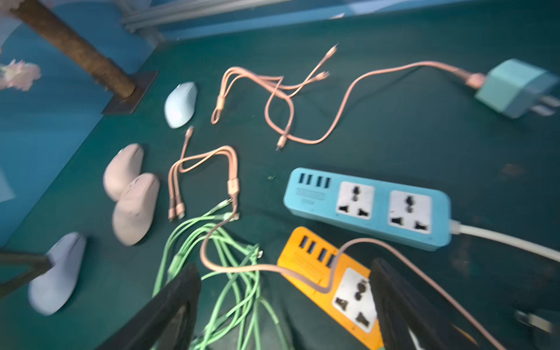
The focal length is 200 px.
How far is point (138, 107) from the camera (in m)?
0.516
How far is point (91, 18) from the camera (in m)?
0.543
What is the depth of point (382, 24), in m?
0.371
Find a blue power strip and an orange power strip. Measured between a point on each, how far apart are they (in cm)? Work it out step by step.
Blue power strip: at (403, 214), depth ≈ 19.4 cm
Orange power strip: at (308, 254), depth ≈ 20.3 cm
Difference in the image plane ≈ 10.1 cm
Depth difference = 20.3 - 19.4 = 0.9 cm
Total distance = √(difference in the image plane² + depth difference²) = √(10.1² + 0.9²) = 10.1 cm
